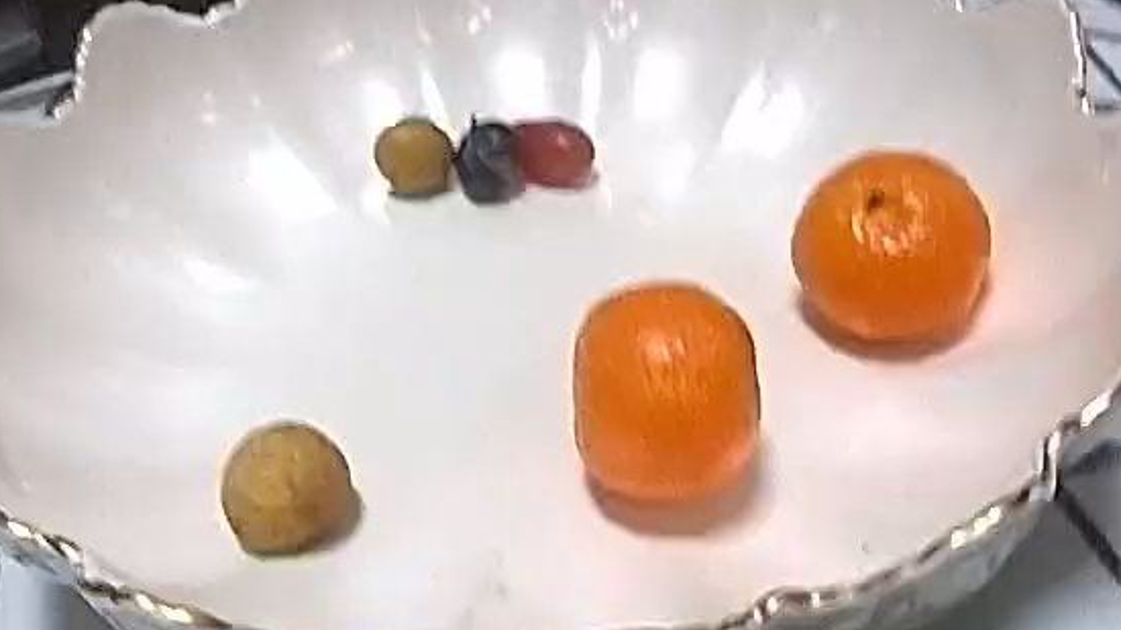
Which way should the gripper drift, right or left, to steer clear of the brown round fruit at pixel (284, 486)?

Right

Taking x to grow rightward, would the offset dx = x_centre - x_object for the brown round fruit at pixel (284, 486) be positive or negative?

Positive

